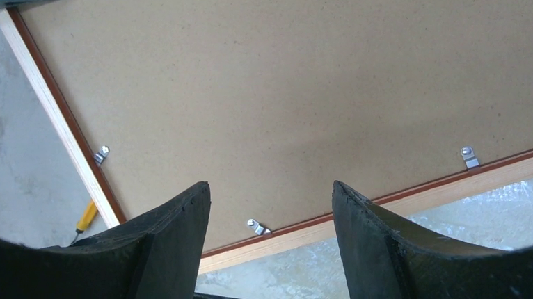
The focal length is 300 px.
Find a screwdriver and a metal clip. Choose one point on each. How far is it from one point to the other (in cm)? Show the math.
Screwdriver: pixel (90, 215), depth ≈ 48.6 cm
Metal clip: pixel (260, 229), depth ≈ 25.8 cm
Gap across the image ≈ 29.0 cm
Depth gap = 48.6 − 25.8 = 22.8 cm
Straight-line distance = √(gap across the image² + depth gap²) = √(29.0² + 22.8²) = 36.9 cm
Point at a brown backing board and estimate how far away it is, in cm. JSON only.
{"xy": [271, 81], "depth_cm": 24.4}
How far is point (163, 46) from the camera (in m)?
0.247
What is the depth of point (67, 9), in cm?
24.6
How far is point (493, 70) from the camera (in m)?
0.227
